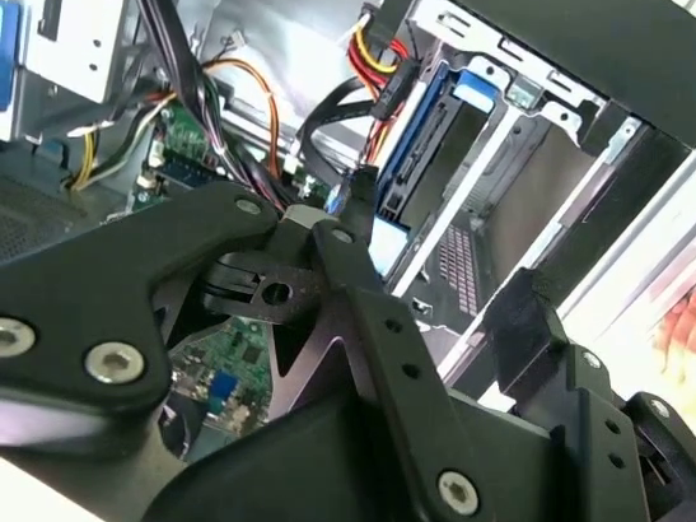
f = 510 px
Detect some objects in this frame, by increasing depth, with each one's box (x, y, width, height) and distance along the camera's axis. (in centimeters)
- red and yellow wire: [347, 23, 63, 140]; 21.0 cm
- green circuit board: [157, 104, 62, 65]; 36.3 cm
- green circuit board: [171, 318, 100, 117]; 46.3 cm

